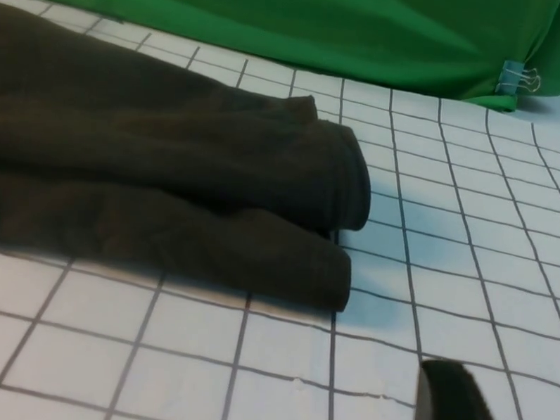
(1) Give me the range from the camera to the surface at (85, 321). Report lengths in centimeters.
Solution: 30.4 centimeters
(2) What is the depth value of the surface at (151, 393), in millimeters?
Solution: 277 millimeters
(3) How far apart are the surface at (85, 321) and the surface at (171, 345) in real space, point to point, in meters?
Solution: 0.042 meters
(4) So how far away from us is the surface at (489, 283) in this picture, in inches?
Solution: 15.8 inches
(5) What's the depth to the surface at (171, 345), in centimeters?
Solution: 30.3 centimeters
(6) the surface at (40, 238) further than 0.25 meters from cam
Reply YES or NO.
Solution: YES
